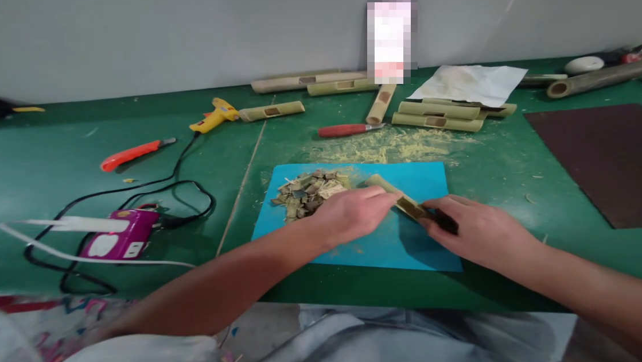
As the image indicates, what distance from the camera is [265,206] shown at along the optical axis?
0.333m

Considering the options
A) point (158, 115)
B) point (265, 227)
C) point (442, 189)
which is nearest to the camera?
point (442, 189)

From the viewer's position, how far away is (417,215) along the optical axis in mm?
235

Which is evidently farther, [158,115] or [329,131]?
[158,115]

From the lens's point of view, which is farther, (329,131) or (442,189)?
(329,131)

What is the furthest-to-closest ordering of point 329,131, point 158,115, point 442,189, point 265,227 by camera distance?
point 158,115, point 329,131, point 265,227, point 442,189

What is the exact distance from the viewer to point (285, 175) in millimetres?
355

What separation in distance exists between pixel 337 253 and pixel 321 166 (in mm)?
192

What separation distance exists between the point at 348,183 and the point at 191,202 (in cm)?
29.1

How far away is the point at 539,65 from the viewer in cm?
32.4

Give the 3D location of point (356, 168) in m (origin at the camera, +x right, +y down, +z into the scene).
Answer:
(0.063, -0.029, 0.323)

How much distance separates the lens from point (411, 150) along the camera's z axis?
0.312 meters

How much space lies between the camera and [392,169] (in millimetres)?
303

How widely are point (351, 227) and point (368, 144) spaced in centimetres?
21.8

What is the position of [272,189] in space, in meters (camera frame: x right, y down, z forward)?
(-0.081, 0.020, 0.350)

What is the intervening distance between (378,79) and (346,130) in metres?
0.219

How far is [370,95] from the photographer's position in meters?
0.417

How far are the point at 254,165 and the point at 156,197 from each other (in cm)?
19.9

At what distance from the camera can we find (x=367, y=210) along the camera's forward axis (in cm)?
20.5

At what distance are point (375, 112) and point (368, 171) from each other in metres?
0.165

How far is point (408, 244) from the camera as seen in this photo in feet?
0.774

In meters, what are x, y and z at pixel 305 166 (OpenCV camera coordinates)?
(-0.024, -0.036, 0.357)
